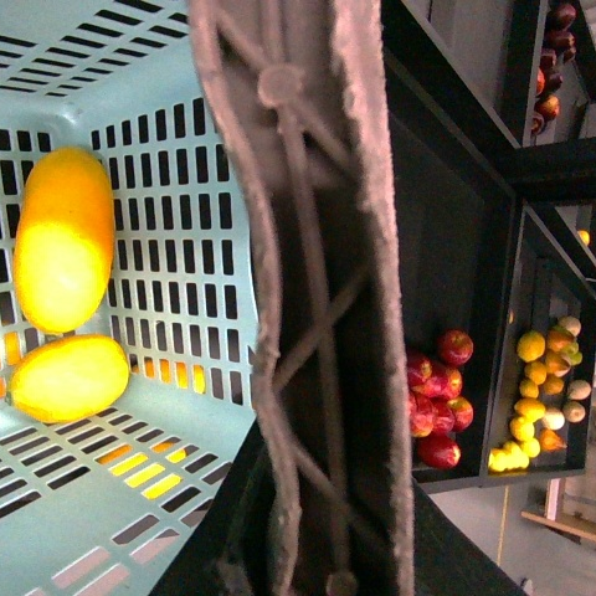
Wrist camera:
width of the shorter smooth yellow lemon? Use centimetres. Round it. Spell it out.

Five centimetres

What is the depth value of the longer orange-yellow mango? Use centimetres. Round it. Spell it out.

Twenty-eight centimetres

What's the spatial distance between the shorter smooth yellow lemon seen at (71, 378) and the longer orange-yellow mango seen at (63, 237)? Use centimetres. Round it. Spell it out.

Nine centimetres

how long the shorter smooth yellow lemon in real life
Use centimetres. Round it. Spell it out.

Seven centimetres

